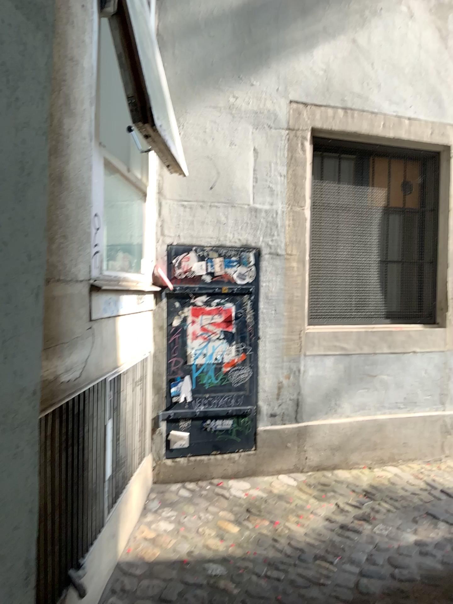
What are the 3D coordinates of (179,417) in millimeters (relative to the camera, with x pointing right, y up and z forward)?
(-285, -695, 2982)

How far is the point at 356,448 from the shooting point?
3.38m

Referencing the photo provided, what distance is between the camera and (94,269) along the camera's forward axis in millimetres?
1899

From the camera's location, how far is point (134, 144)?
9.61ft

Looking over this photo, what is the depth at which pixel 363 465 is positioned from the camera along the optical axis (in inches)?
132

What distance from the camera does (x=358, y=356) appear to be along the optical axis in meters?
3.39

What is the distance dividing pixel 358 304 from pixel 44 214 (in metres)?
2.59

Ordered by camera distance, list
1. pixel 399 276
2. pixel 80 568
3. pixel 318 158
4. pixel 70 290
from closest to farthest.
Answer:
pixel 70 290
pixel 80 568
pixel 318 158
pixel 399 276

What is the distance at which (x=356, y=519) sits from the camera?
2.67 meters

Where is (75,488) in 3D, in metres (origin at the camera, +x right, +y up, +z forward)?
(-0.51, -0.63, 1.68)

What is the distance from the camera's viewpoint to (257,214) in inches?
123

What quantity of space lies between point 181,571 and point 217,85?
102 inches

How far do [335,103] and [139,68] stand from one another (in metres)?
1.75

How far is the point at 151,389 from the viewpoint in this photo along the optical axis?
290 centimetres

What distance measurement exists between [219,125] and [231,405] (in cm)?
170

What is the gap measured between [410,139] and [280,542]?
8.79ft

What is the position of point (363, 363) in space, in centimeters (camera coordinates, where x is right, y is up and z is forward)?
(92, -43, 340)

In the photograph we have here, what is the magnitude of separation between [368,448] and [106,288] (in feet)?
7.41

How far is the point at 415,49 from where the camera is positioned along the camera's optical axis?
3447 millimetres

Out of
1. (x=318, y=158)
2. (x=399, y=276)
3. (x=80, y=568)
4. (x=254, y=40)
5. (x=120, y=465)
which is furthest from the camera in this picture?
(x=399, y=276)

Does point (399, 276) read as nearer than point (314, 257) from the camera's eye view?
No

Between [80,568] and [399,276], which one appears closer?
[80,568]

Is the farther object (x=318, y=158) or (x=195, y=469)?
(x=318, y=158)
